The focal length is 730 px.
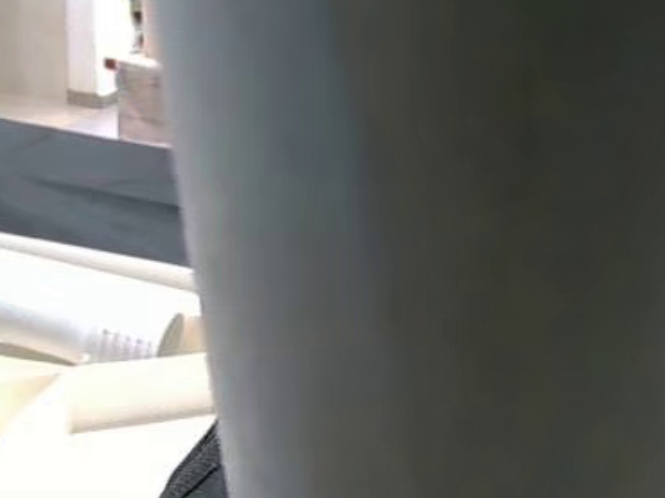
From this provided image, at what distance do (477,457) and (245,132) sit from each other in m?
0.024

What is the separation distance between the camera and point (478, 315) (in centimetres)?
4.1

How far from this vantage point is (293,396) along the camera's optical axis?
48 millimetres

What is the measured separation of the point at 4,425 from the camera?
311 mm

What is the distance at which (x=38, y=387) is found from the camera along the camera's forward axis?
0.320 m

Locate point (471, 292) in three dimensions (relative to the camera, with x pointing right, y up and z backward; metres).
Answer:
(0.008, -0.002, -0.040)

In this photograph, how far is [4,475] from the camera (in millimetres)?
293

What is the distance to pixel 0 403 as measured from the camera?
1.030 ft

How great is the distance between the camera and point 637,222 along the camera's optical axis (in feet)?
0.124

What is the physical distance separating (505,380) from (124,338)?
0.319m

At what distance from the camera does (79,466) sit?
0.306 metres

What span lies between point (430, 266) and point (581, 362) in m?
0.010

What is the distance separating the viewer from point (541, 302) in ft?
0.130

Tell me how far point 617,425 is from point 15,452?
1.023ft

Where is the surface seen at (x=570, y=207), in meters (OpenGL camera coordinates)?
(0.013, 0.002, -0.038)

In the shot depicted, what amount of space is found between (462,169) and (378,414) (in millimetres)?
16

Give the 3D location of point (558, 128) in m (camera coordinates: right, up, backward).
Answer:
(0.011, 0.006, -0.037)

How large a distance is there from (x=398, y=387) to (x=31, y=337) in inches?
12.60
